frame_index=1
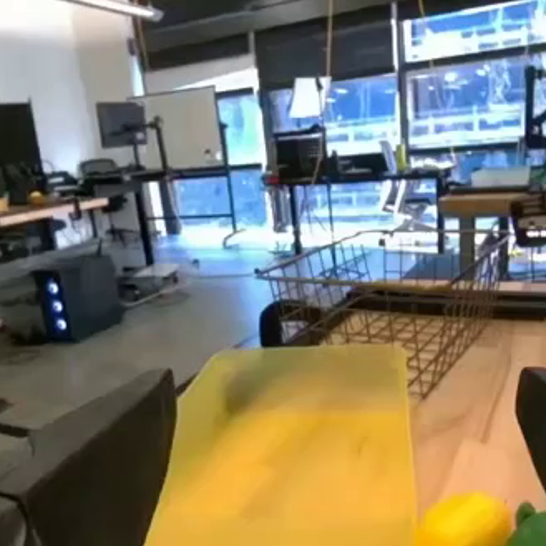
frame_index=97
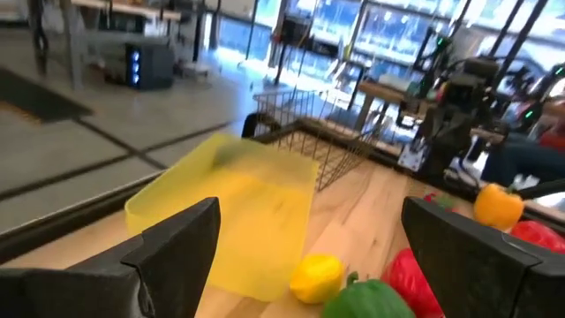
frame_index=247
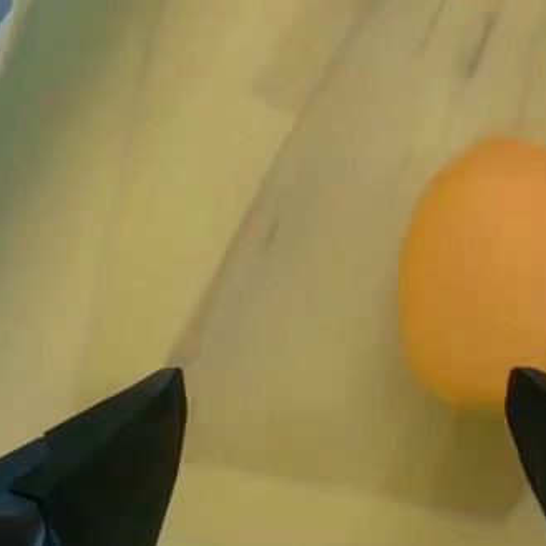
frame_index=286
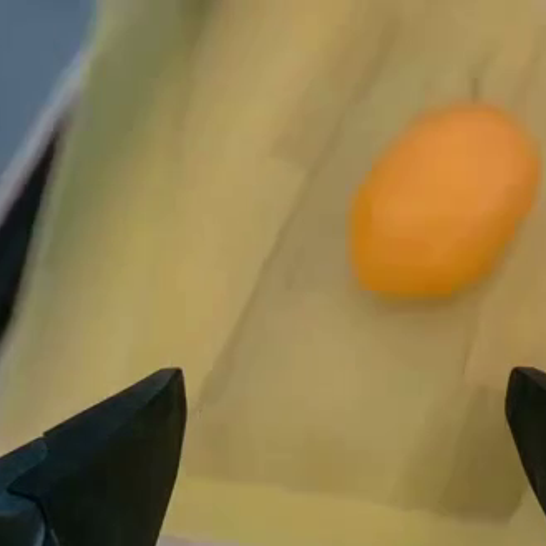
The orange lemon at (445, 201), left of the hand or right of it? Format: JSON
{"estimate": "right"}

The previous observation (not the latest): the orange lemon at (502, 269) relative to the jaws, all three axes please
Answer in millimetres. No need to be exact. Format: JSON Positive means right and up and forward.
{"right_mm": 44, "up_mm": 15, "forward_mm": 40}

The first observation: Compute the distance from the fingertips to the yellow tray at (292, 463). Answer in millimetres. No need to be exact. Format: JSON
{"estimate_mm": 365}

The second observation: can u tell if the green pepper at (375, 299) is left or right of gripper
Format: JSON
{"estimate": "right"}

